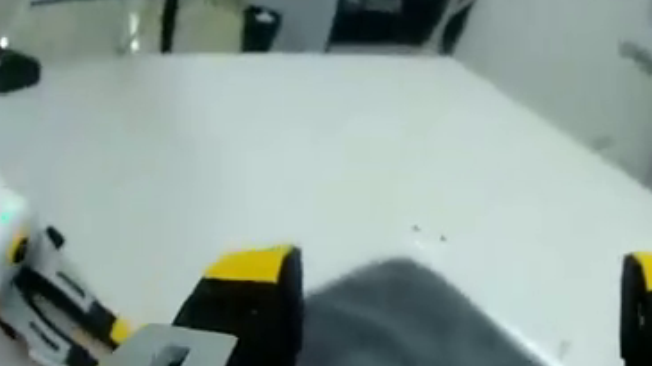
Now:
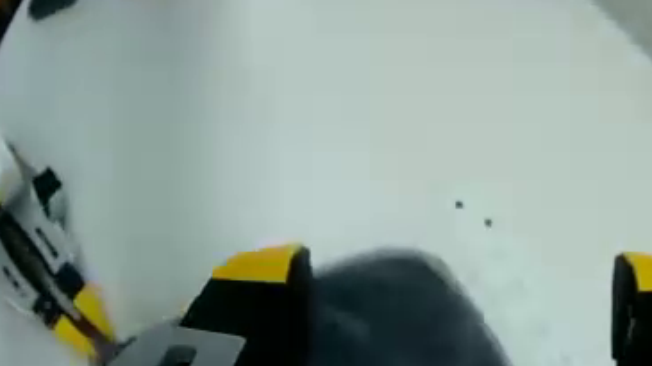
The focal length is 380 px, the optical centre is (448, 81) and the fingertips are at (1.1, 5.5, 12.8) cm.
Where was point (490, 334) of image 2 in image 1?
[482, 310]
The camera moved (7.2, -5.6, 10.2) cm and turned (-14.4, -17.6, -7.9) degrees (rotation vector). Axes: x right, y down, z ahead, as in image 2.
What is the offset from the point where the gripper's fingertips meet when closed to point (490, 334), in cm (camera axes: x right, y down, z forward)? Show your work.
Match in image 1: (482, 310)
Lens distortion: too large to triangulate
Estimated depth ≈ 25.5 cm
Right of the camera ≈ 3.3 cm
Down from the camera ≈ 20.3 cm
From the fingertips = (right, down, depth) - fingertips = (3.3, 20.3, 25.5) - (1.1, 5.5, 12.8) = (2.2, 14.8, 12.7) cm
If I closed now, would that point be between the fingertips? no
